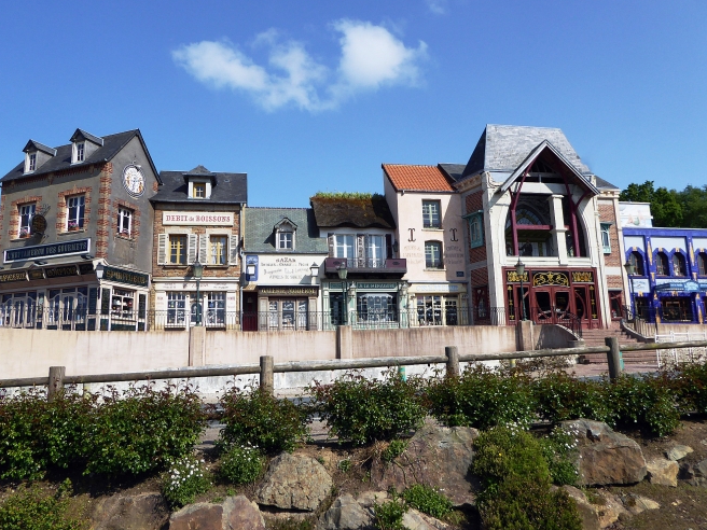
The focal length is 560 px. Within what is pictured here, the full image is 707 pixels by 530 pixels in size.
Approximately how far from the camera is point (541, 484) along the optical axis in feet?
25.2

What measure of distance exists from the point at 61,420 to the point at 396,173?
27.3 m

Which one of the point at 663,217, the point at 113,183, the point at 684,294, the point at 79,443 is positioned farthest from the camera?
the point at 663,217

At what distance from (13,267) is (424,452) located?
25.4 meters

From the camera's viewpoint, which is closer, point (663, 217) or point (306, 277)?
point (306, 277)

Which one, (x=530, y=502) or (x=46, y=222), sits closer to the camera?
(x=530, y=502)

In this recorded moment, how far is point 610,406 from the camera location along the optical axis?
10102mm

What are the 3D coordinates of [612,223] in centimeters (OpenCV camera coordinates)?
(1558, -249, 3370)

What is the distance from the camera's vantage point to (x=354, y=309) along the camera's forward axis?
2998 cm

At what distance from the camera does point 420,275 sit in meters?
31.3

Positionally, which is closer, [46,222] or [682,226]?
[46,222]

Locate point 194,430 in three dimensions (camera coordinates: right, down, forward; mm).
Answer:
(-2486, 2587, 8658)

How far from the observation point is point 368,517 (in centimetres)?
778

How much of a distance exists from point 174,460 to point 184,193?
78.3 ft

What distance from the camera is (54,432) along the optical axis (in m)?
8.31

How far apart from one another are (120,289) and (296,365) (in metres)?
19.6

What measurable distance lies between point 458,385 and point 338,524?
321 cm

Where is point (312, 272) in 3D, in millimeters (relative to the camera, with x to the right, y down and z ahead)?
(-2205, 373, 29450)

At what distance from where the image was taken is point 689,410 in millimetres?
10518

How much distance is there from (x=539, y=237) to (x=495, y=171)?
471 centimetres

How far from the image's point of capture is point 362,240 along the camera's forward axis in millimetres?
31554

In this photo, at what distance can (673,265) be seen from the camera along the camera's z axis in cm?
3742

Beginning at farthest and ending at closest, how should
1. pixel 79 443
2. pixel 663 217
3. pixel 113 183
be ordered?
1. pixel 663 217
2. pixel 113 183
3. pixel 79 443
